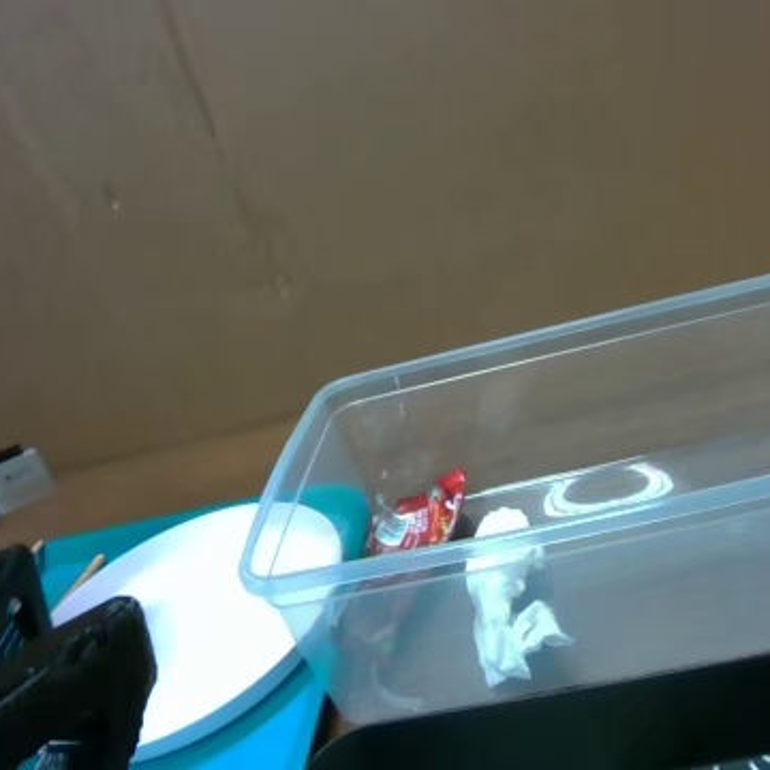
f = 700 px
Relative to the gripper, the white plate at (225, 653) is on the left.
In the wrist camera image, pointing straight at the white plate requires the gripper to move down.
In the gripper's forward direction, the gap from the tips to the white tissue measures 14.8 cm.
